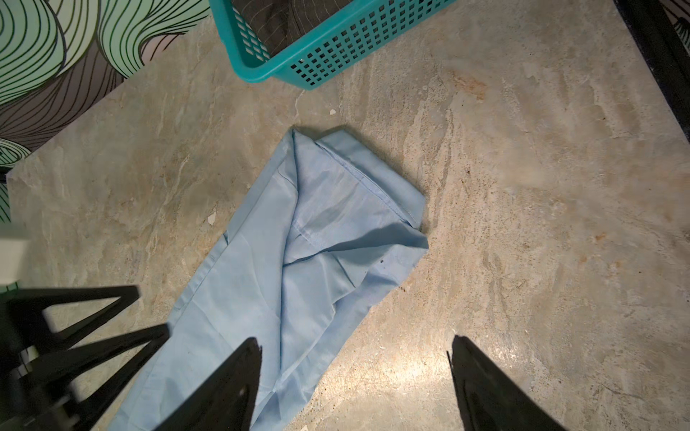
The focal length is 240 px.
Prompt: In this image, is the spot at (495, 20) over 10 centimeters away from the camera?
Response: Yep

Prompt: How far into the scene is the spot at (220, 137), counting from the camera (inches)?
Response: The range from the camera to the spot at (220, 137) is 15.2 inches.

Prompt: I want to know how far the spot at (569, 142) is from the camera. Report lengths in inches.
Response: The distance from the camera to the spot at (569, 142) is 10.0 inches.

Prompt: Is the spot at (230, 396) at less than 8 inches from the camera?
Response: Yep

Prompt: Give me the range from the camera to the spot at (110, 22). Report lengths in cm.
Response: Relative to the camera, the spot at (110, 22) sits at a depth of 39.4 centimeters.

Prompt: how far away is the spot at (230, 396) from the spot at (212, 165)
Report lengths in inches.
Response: The estimated distance from the spot at (230, 396) to the spot at (212, 165) is 15.2 inches.

